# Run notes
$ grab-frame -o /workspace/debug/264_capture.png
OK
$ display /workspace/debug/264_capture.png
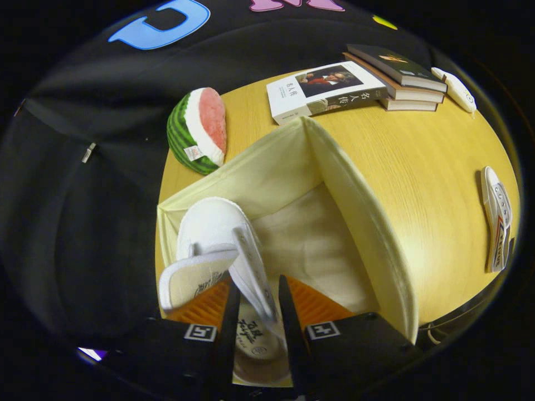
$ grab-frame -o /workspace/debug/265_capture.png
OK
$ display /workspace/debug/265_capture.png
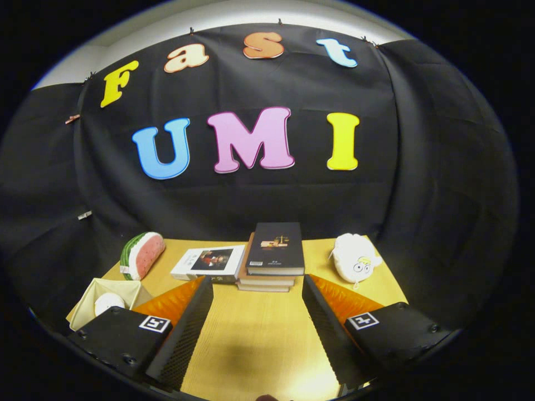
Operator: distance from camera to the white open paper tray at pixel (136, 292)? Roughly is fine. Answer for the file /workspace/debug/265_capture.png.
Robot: ~308 mm
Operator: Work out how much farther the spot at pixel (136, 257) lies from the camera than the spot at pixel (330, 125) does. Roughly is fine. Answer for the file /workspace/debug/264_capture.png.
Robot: ~303 mm
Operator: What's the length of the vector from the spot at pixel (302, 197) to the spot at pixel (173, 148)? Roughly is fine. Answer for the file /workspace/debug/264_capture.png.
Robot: ~337 mm
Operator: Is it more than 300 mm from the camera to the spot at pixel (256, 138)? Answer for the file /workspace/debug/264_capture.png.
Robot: yes
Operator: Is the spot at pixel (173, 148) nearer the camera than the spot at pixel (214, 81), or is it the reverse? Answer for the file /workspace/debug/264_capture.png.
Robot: the spot at pixel (173, 148)
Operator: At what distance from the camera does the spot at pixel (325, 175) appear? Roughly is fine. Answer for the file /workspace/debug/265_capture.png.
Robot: ~832 mm
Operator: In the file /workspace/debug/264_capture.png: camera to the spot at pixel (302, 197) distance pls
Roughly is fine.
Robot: ~310 mm
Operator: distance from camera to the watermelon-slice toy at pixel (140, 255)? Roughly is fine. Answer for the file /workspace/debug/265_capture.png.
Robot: ~570 mm
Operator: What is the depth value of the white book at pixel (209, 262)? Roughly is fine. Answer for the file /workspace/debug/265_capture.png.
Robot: ~583 mm
